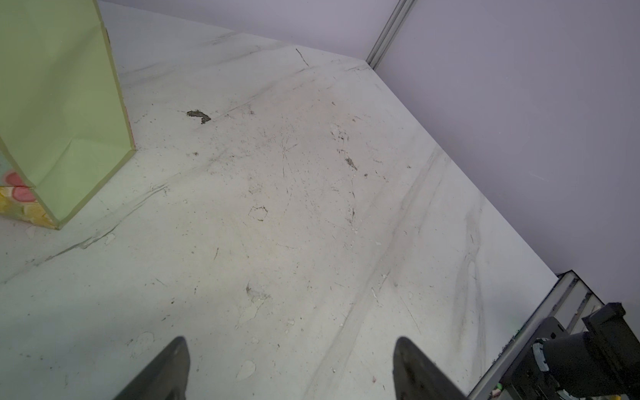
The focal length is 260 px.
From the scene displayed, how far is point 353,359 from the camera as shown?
0.262m

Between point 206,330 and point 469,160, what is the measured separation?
73.3cm

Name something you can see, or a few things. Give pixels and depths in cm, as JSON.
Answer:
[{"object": "table", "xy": [290, 217], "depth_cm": 33.1}]

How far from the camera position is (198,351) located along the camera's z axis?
0.202 meters

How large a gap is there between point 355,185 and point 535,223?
18.91 inches

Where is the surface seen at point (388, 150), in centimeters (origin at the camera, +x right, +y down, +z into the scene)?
(13.8, -9.6, 55.9)

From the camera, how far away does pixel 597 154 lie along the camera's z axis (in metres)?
0.561

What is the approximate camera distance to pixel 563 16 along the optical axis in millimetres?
567

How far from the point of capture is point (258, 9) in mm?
583

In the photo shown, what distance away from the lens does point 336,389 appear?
0.781 feet

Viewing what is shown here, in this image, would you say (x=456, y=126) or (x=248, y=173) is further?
(x=456, y=126)

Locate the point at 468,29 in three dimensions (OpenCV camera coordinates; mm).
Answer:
(359, -391, 687)

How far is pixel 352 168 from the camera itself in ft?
1.507

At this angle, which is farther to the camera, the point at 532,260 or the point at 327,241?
the point at 532,260

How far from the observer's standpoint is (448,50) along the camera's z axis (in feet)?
2.390

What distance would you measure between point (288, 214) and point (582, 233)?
2.067 feet

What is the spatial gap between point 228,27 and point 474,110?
62.7 centimetres
